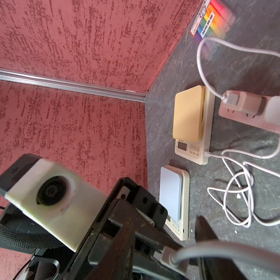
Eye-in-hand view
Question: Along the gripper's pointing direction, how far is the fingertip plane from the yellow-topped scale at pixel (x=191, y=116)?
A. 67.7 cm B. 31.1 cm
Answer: B

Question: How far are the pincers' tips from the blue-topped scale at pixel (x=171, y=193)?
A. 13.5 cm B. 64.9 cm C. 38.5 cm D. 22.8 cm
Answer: C

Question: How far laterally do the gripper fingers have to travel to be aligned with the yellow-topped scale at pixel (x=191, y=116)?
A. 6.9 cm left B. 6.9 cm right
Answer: B

